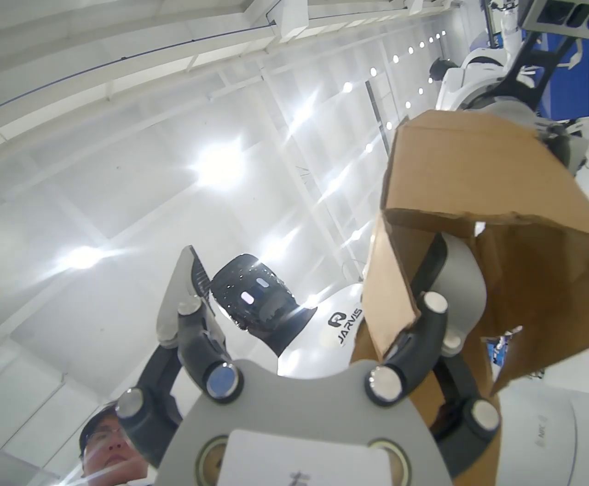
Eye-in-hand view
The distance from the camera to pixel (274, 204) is 435.1 centimetres.
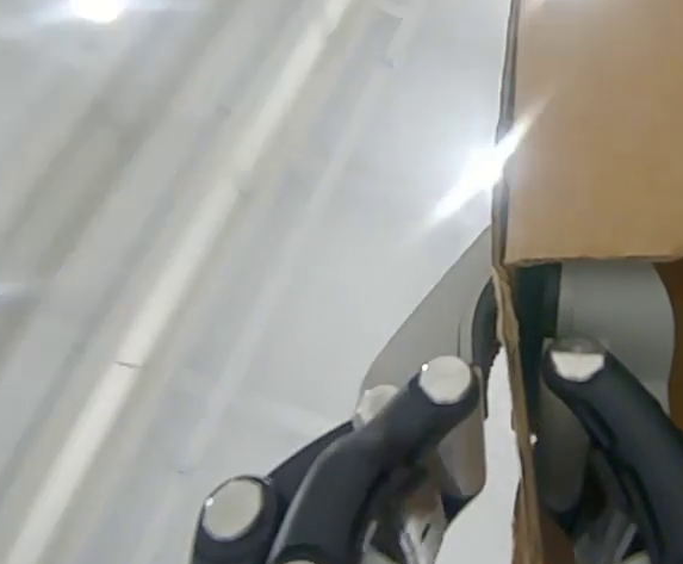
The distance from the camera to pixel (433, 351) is 9.8 centimetres.
